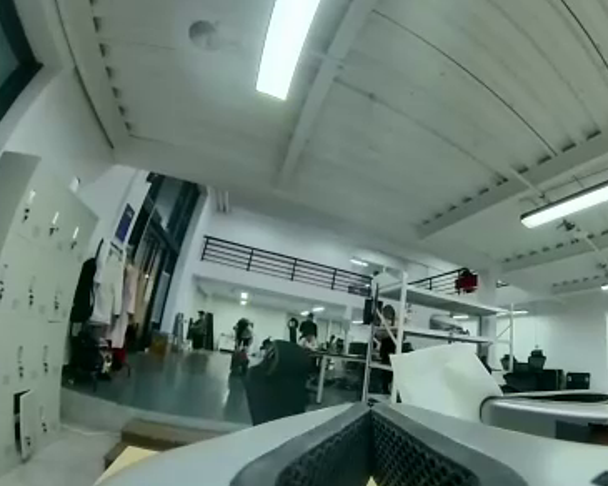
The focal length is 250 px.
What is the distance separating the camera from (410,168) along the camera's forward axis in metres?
2.197

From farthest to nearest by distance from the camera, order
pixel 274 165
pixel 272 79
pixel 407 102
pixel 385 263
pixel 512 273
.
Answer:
pixel 385 263, pixel 512 273, pixel 274 165, pixel 407 102, pixel 272 79

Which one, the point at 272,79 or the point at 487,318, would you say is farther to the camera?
the point at 487,318

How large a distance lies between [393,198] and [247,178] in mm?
1587

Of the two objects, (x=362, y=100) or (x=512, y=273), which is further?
(x=512, y=273)

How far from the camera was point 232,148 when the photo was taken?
253.1 cm

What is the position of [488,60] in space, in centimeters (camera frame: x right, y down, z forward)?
(100.7, -115.6, 110.9)

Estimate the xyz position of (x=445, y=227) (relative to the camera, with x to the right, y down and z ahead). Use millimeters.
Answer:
(1619, -226, 2633)

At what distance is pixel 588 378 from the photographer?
2.681 metres

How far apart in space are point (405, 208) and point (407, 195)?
28.0 cm

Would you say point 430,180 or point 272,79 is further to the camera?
point 430,180

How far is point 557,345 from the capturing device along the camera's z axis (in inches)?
138.60

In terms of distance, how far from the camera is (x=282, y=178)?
8.424 ft

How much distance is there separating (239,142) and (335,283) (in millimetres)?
3634

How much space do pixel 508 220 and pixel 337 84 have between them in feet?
7.999

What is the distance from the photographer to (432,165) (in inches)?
81.39

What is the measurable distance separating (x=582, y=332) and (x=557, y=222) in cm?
376.5

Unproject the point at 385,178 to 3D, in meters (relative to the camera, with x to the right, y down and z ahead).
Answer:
(0.788, -0.660, 2.423)

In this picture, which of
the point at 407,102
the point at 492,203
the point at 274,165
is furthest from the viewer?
the point at 274,165

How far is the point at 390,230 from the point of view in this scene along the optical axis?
301.6 cm

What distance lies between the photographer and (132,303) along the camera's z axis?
9.209 ft

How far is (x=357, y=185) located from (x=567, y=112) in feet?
6.509

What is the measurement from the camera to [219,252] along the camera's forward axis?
538.5 centimetres
